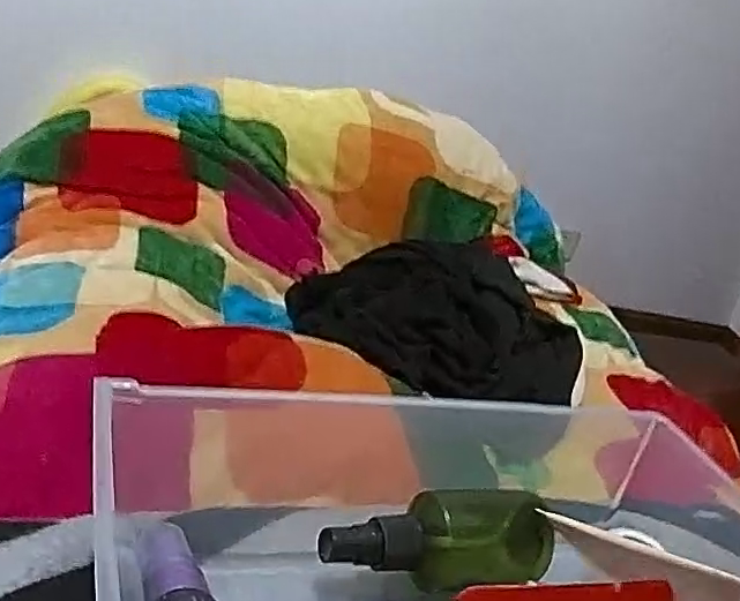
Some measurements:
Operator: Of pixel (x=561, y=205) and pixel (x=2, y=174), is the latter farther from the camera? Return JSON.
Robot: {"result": false}
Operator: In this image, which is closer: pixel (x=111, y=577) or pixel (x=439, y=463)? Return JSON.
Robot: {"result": "pixel (x=111, y=577)"}
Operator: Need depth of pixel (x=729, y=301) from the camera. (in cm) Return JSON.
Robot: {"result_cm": 245}
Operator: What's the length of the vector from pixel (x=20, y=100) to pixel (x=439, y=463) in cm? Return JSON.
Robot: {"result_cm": 160}
